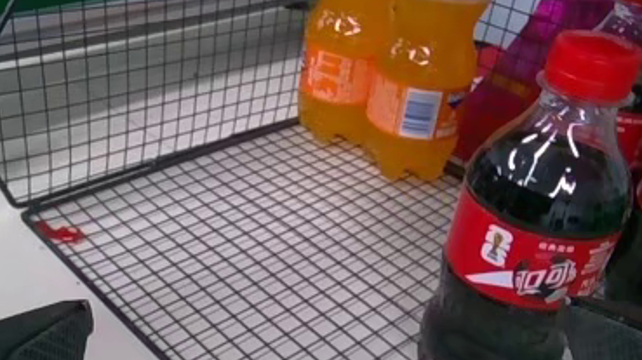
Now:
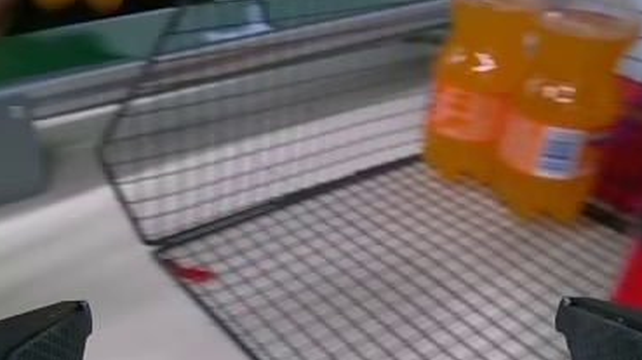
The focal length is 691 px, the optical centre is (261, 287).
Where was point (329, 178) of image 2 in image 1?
[207, 140]
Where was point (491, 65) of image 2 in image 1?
[357, 29]
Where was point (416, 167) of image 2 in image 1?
[294, 130]
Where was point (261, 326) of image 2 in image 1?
[131, 284]
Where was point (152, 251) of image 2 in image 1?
[20, 213]
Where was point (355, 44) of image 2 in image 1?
[234, 7]
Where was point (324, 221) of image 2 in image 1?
[200, 183]
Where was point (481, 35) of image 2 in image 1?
out of view
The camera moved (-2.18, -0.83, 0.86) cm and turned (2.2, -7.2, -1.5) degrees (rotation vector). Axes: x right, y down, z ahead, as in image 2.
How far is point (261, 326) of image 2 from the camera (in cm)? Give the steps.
Same point in image 1: (131, 284)
Lens distortion: small
Corrected for the turn = (131, 284) rotated by (-2.2, 7.2, 1.5) degrees = (219, 308)
Parallax in x = 219 − 261 = -42 px
Pixels from centre = 219 − 261 = -42 px
Depth = (focal length × move right − pixels from centre × move ahead) / parallax = (691 × (-2.18) − (-42) × 0.86) / (-42) = (-1506.38 − (-36.12)) / (-42) = -1470.26 / (-42) = 35.0 cm
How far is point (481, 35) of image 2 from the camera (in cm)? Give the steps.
Same point in image 1: out of view, so can't triangulate
Depth ≈ 41.8 cm
